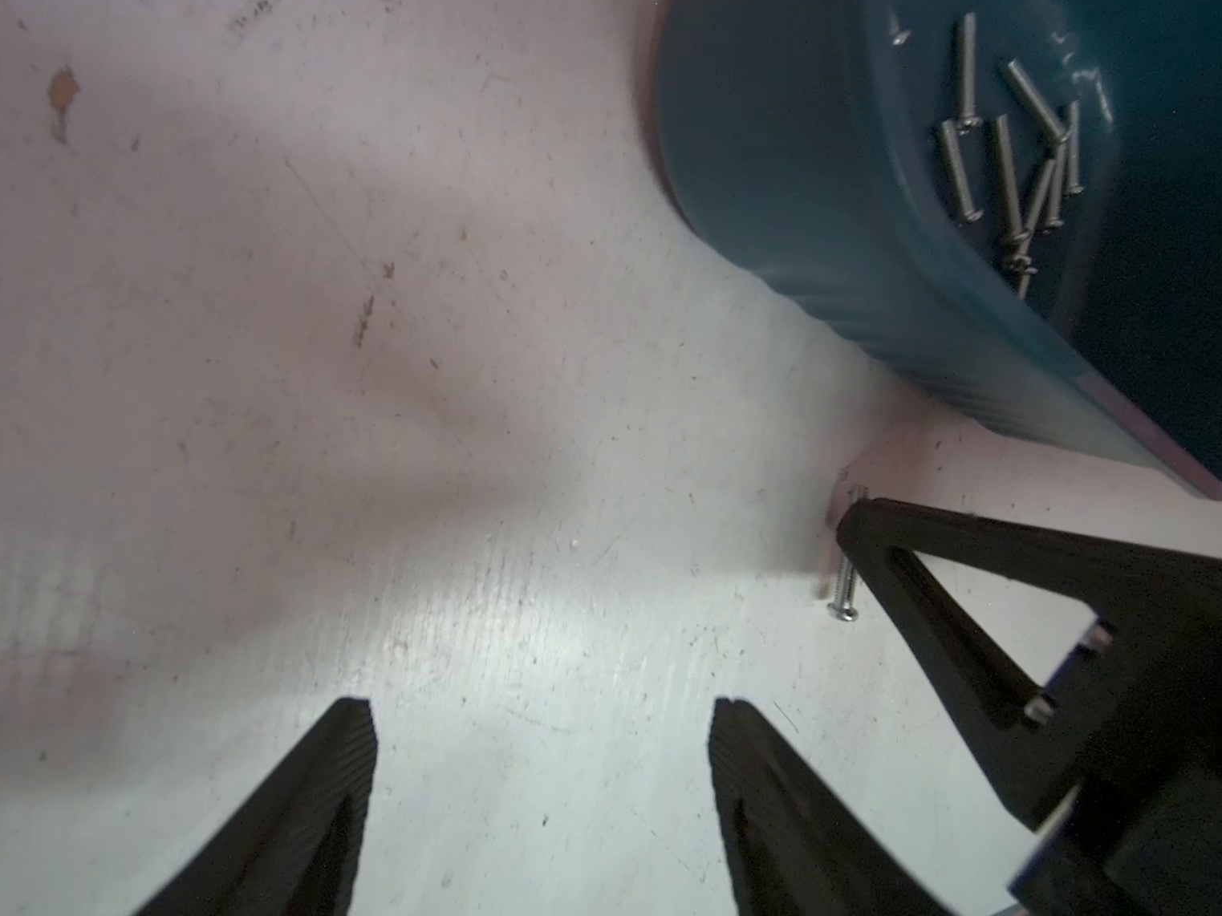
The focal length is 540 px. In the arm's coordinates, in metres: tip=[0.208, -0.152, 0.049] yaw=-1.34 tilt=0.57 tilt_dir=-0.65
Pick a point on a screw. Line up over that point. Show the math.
Screw: at (972, 212)
Going straight down, the gripper lands at: (463, 630)
Gap right in the picture ≈ 0.182 m
Gap up in the picture ≈ 0.108 m
Picture right, in the arm's axes = (cos(yaw), sin(yaw)) = (cos(-1.34), sin(-1.34)) = (0.229, -0.973)
Picture up, in the arm's axes = (-sin(yaw), cos(yaw)) = (0.973, 0.229)
Move = gap right * picture right + gap up * picture up = 0.182 * (0.229, -0.973) + 0.108 * (0.973, 0.229) = (0.147, -0.152) m
Goal = tip + move = (0.208, -0.152) + (0.147, -0.152) = (0.355, -0.304) m
Length of the move = sqrt(0.147^2 + (-0.152)^2) = 0.211 m
Lined up before the move (within 0.02 m)? 0.211 >= 0.02, so no
